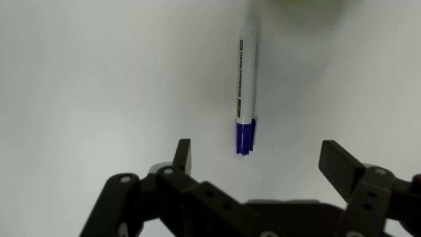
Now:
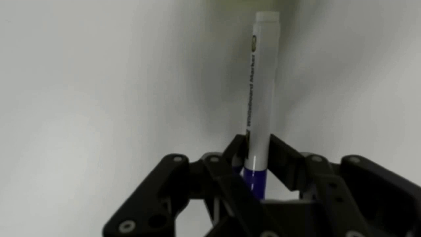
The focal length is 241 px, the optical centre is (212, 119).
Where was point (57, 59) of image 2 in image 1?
[160, 65]
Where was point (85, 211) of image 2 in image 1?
hidden
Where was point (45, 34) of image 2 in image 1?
[152, 48]
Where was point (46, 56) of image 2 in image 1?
[153, 64]
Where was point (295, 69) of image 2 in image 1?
[343, 48]
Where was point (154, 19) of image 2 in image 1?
[231, 25]
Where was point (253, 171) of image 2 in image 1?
on the gripper
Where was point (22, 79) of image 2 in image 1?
[136, 83]
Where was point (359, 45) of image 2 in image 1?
[396, 22]
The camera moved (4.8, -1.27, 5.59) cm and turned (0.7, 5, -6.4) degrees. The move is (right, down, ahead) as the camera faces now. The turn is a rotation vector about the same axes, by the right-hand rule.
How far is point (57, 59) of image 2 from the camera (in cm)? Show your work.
In image 1: (160, 65)
Lens distortion: small
With the camera's turn undone = (160, 65) rotated by (-0.7, -5, 6.4) degrees = (144, 60)
Shift in x = 144 - 57 = 87 px
Pixels from centre = 144 - 212 = -68 px
Depth = (focal length * move right - pixels from centre * move ahead) / shift = (241 * 4.8 - (-68) * 5.59) / 87 = (1156.8 - (-380.12)) / 87 = 1536.92 / 87 = 17.7 cm
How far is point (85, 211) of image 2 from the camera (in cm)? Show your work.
In image 1: hidden, so can't triangulate
Depth: about 23.3 cm
